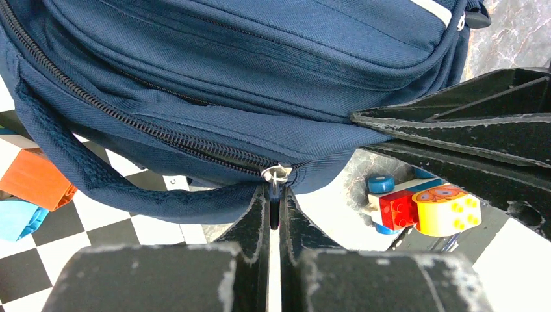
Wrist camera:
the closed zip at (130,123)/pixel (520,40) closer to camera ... The closed zip at (130,123)
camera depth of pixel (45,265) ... 9 inches
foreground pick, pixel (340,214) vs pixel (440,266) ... Pixel (440,266)
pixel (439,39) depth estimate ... 6 inches
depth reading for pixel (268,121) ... 5 inches
